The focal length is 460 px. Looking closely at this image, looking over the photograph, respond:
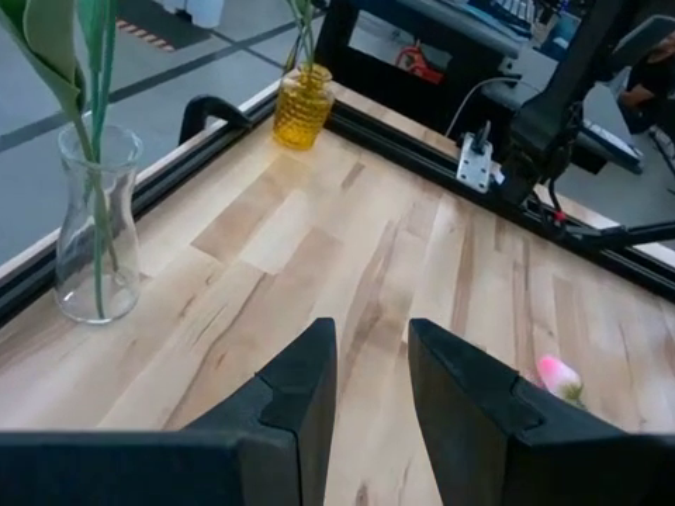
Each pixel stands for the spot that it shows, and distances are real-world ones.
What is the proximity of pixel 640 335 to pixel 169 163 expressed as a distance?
607 mm

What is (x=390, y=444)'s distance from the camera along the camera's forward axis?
0.349m

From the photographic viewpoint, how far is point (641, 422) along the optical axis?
465 mm

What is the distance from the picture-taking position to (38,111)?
1821mm

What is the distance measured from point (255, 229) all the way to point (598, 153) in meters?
0.764

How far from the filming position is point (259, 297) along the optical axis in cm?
40.9

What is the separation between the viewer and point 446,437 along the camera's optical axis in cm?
8.1

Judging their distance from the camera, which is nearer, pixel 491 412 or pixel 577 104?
pixel 491 412

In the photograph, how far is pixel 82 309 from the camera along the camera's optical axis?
0.326 meters

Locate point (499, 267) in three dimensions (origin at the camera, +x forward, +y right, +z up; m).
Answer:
(0.582, 0.207, -0.019)

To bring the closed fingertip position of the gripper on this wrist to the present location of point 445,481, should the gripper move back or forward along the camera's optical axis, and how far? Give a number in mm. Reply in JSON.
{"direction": "back", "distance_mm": 27}

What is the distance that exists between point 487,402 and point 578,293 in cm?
61.4

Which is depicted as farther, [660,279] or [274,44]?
[274,44]

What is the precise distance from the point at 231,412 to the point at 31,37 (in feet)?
0.590

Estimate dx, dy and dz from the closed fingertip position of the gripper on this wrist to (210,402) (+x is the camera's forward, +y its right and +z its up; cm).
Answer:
(21.4, -10.0, -8.7)

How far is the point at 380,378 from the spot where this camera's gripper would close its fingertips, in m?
0.296

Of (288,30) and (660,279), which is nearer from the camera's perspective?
(660,279)

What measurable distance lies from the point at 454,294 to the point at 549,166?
25.8 centimetres

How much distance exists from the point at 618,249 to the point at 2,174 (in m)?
1.795

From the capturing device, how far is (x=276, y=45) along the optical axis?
10.454 feet

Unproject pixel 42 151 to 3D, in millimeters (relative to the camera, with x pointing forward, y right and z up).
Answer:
(1673, -1096, 379)

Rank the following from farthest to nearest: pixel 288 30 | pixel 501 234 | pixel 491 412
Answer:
pixel 288 30 → pixel 501 234 → pixel 491 412

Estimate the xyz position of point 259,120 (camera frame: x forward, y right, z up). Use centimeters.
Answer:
(61.8, -10.6, 18.0)

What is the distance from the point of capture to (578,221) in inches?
27.98

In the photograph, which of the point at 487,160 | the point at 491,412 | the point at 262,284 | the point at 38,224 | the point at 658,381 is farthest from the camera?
the point at 38,224

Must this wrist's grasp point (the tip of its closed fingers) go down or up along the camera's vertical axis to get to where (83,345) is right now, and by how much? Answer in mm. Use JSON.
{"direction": "down", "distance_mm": 46}

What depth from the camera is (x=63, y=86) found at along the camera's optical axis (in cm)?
19.7
